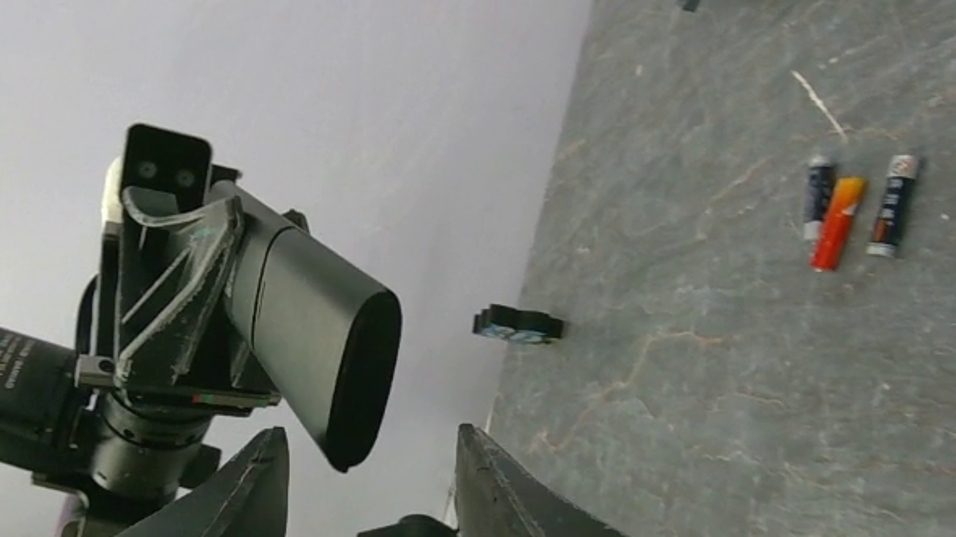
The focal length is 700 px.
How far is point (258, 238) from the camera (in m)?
0.200
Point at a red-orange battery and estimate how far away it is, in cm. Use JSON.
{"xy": [851, 186], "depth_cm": 31.5}
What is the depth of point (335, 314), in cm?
14.7
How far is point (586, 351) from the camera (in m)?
0.562
